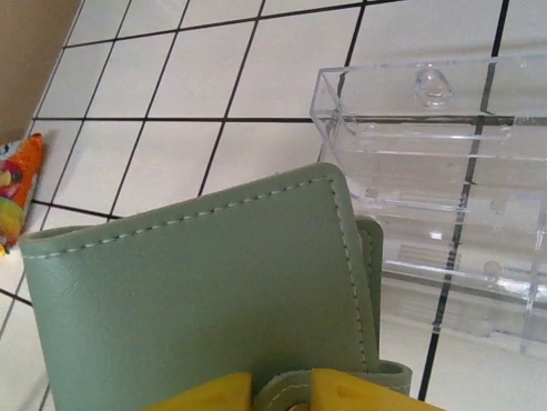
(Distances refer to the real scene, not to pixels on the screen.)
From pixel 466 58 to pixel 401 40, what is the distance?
1.96 inches

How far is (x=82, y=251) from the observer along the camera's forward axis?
0.268ft

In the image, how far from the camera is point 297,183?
0.091m

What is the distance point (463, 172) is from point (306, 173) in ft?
0.650

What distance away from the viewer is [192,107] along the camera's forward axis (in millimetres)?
399

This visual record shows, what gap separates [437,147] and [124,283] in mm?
235

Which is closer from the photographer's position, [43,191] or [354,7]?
[354,7]

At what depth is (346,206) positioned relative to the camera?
94 mm

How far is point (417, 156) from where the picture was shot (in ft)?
0.911

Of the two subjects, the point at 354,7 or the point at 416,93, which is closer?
the point at 416,93

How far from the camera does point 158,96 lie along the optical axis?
43.0 centimetres

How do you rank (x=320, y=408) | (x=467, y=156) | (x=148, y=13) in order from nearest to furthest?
(x=320, y=408) < (x=467, y=156) < (x=148, y=13)

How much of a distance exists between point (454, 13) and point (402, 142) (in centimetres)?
9.7

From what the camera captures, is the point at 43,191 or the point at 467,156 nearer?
the point at 467,156

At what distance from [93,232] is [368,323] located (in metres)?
0.060

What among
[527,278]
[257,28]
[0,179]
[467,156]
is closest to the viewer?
[527,278]

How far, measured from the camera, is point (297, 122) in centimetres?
33.4

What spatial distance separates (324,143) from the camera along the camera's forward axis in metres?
0.315

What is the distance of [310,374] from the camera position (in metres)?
0.088

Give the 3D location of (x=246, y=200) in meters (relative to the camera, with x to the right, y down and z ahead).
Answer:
(-0.005, -0.001, 0.089)

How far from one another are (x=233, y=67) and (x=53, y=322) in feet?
1.110

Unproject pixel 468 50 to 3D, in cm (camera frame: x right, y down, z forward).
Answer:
(12.5, -9.9, 28.6)

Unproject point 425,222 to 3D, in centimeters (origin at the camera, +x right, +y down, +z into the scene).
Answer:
(9.0, 1.0, 26.0)
